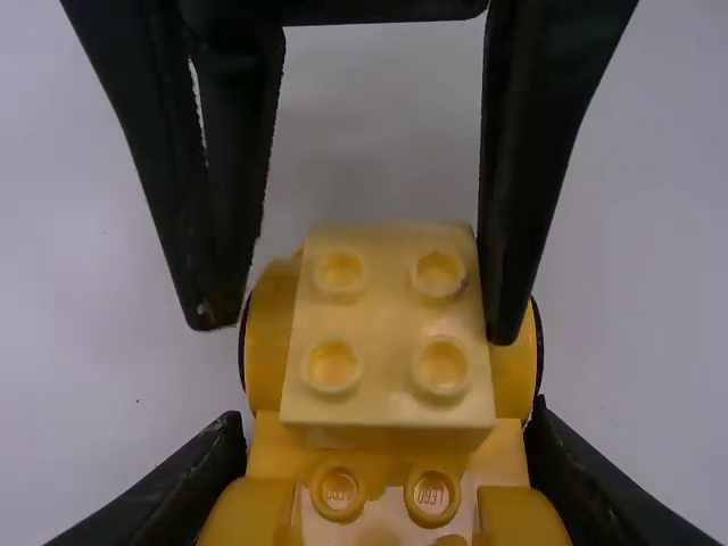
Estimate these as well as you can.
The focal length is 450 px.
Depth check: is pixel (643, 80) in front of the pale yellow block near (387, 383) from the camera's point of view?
No.

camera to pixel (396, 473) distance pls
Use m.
0.075 metres.

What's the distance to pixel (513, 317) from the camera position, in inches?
2.8 inches.

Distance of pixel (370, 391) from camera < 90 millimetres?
Yes.

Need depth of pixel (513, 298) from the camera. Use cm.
7.1 centimetres.

